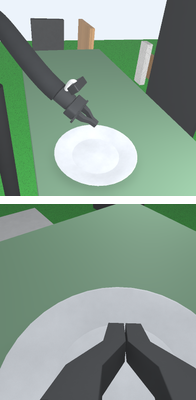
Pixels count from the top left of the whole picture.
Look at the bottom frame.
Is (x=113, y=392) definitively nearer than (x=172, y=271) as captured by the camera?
Yes

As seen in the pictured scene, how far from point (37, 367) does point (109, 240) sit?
0.301 m

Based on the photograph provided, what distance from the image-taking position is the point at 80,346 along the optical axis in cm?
24.4

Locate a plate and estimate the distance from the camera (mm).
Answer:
(88, 329), 259 mm

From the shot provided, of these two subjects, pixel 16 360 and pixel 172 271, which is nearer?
pixel 16 360

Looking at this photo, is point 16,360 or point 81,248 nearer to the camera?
point 16,360

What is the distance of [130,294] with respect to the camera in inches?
10.89

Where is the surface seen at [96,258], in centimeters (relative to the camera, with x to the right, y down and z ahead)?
(-0.2, -8.7, 37.1)

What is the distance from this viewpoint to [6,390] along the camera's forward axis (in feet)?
0.659

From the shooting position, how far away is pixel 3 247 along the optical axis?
41.1cm

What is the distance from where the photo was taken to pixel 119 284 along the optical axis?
0.319m

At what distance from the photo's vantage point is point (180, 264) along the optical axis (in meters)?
0.347

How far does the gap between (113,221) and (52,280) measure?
0.815 feet

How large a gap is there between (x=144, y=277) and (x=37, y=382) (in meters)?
0.234

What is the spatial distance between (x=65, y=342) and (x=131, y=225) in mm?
345

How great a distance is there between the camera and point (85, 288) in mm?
319

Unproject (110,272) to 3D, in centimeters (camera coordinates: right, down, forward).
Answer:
(2.4, -5.5, 34.1)

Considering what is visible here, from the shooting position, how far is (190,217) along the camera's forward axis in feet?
7.909
